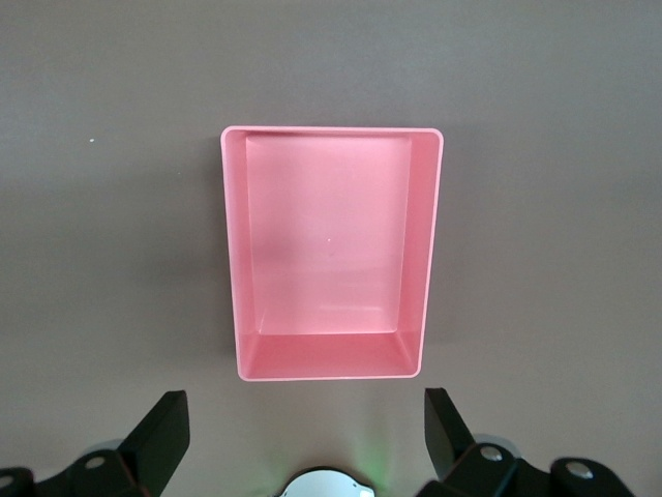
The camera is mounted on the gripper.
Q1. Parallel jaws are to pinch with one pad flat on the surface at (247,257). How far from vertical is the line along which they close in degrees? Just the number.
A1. 83

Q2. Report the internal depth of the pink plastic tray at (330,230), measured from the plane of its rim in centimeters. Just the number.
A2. 9.2

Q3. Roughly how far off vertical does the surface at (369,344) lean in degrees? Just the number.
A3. 3

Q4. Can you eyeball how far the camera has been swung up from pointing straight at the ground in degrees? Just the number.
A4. 19

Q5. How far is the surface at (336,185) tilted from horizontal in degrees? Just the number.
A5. 1

